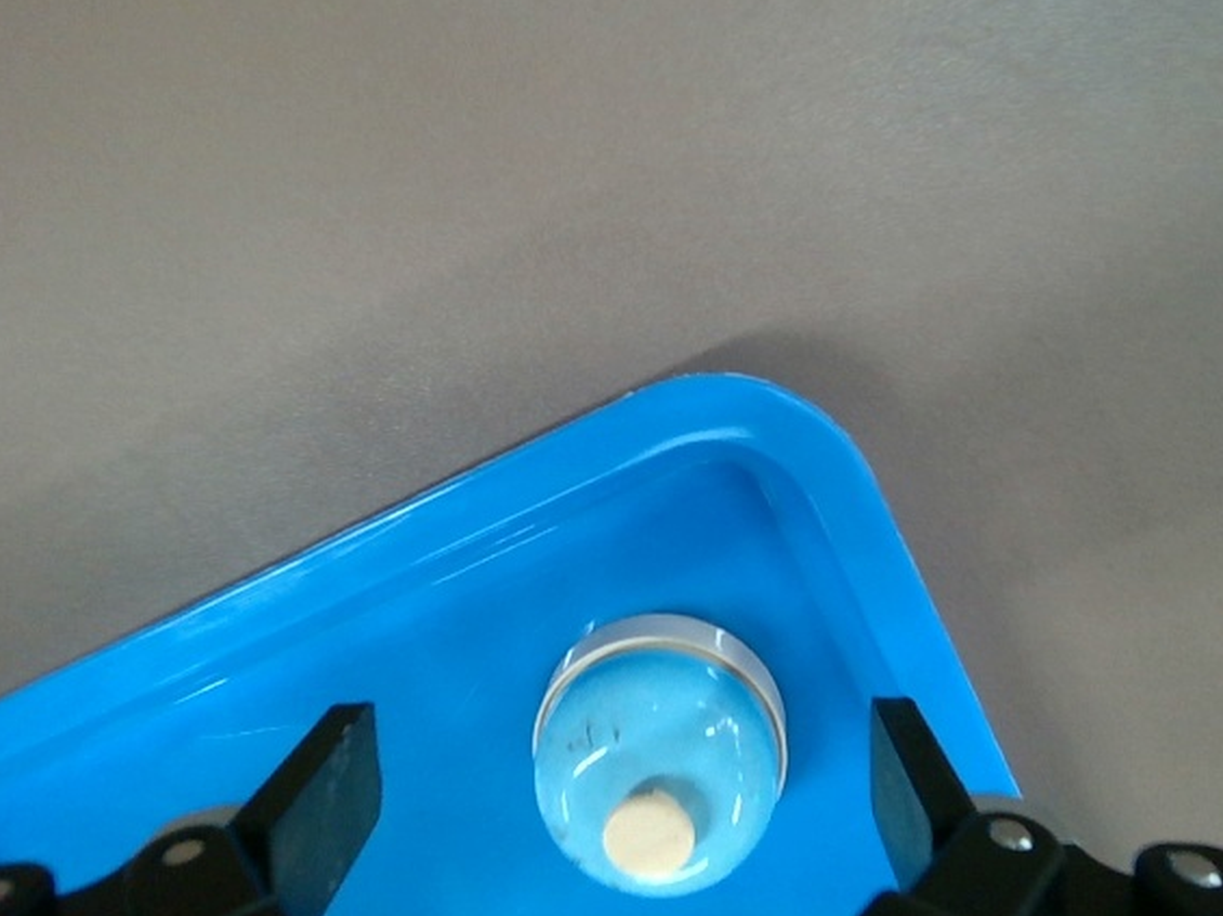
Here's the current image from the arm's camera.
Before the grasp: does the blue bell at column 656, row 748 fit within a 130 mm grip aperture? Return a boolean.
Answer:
true
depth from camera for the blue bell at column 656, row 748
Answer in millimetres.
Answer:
185 mm
